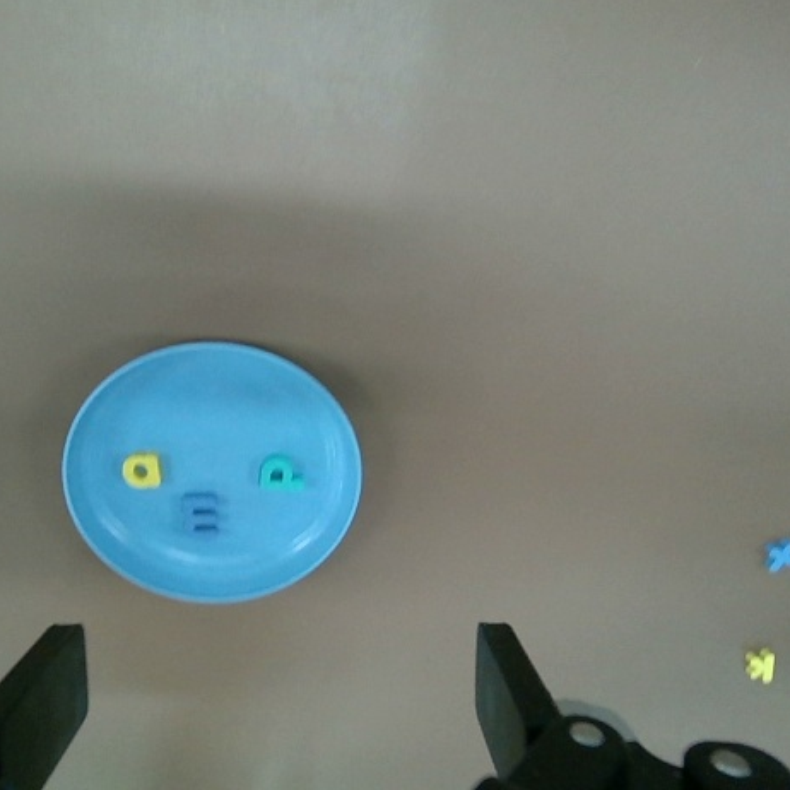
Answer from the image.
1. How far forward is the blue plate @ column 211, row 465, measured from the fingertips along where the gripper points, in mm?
About 294 mm, forward only.
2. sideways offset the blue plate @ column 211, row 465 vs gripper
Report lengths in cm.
Estimate: 6.9 cm to the left.
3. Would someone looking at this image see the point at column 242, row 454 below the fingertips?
No.
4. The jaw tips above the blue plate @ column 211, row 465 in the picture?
No.
